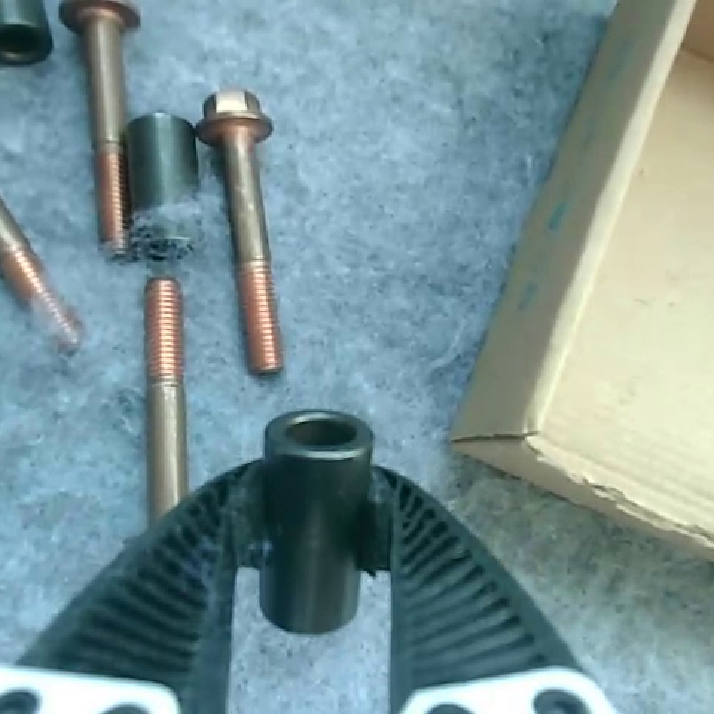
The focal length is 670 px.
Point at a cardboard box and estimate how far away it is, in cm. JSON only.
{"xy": [557, 298], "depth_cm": 14.6}
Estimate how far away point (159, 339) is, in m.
0.172
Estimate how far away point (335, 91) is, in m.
0.198
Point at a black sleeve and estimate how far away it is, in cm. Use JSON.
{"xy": [320, 573], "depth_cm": 11.9}
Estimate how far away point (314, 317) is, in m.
0.185
